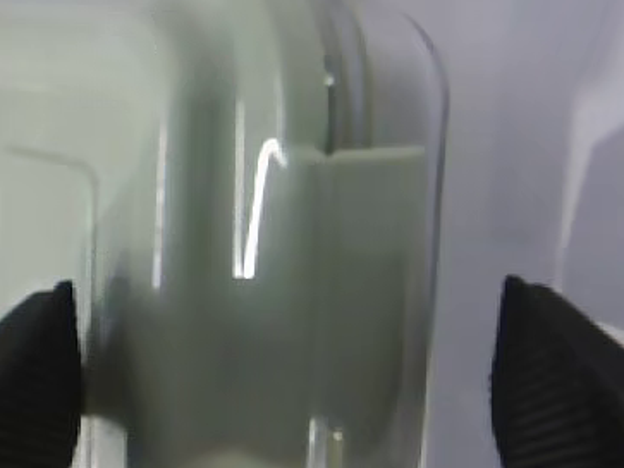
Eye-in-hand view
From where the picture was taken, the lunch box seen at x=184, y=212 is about 4.0 inches away.
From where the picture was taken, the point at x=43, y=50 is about 4.6 inches away.
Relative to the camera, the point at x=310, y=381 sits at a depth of 4.0 inches.
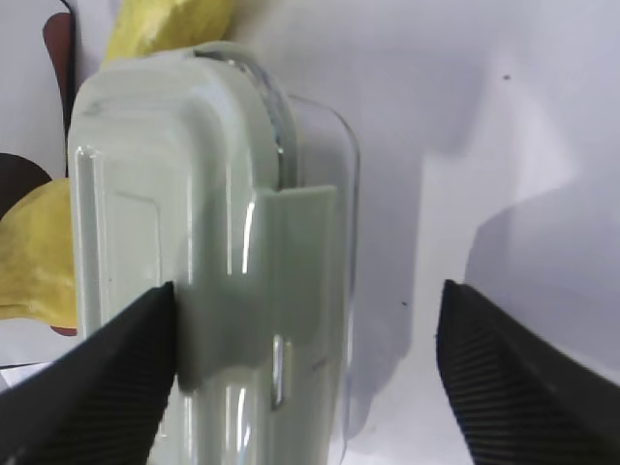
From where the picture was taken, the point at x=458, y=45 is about 5.2 inches away.
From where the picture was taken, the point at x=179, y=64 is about 4.4 inches away.
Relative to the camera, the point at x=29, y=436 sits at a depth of 2.4 inches.
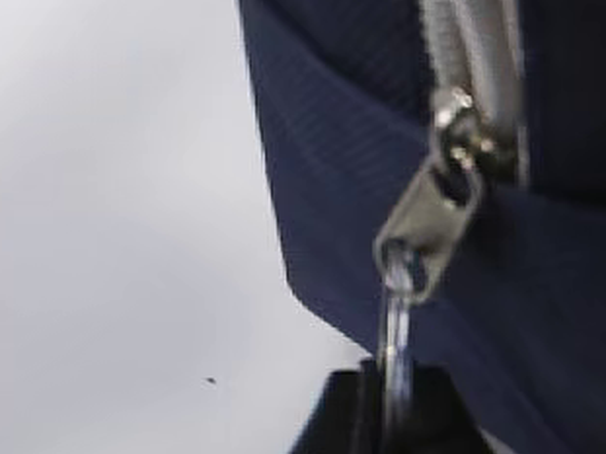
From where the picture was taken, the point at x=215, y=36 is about 11.3 inches away.
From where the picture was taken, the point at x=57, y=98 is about 11.3 inches away.
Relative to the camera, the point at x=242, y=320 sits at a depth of 8.3 inches.
